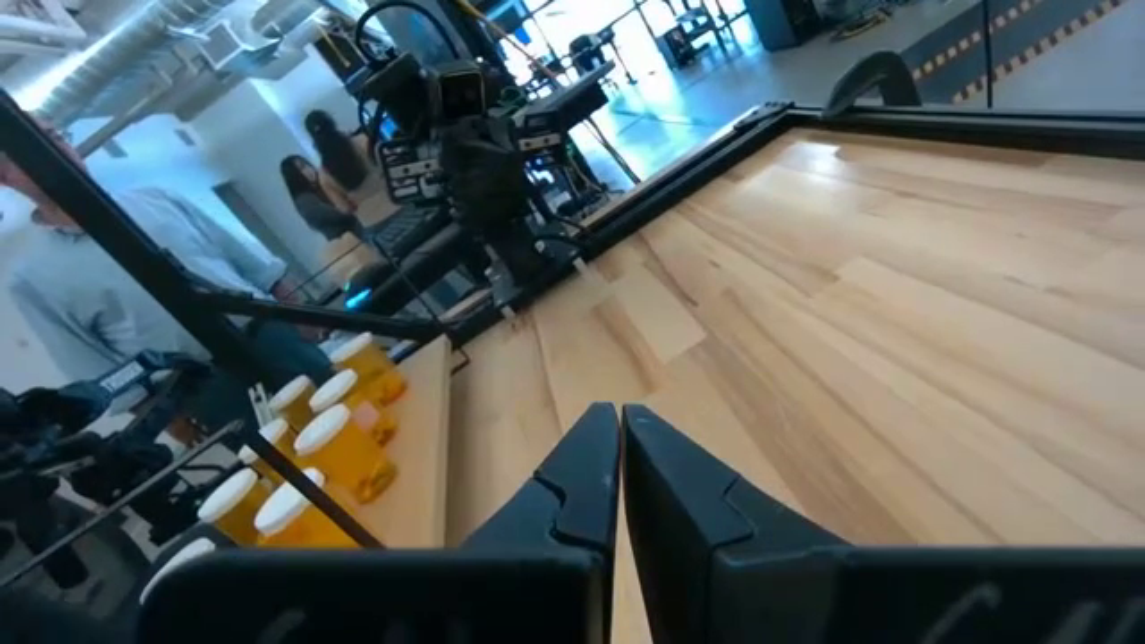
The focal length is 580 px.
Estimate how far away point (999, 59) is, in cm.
254.1
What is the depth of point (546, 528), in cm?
6.1
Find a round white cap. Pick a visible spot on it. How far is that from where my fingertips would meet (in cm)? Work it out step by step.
Where the fingertips would meet: at (625, 425), depth ~ 10.9 cm
Round white cap: at (324, 428), depth ~ 40.5 cm
Ahead = object depth - fingertip depth = 40.5 - 10.9 = 29.6 cm
Right of the fingertips ~ -18.2 cm
Down from the fingertips ~ 5.3 cm
Distance = sqrt(ahead**2 + right**2 + down**2) = sqrt(29.6**2 + (-18.2)**2 + 5.3**2) = 35.1 cm
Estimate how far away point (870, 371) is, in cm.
32.0
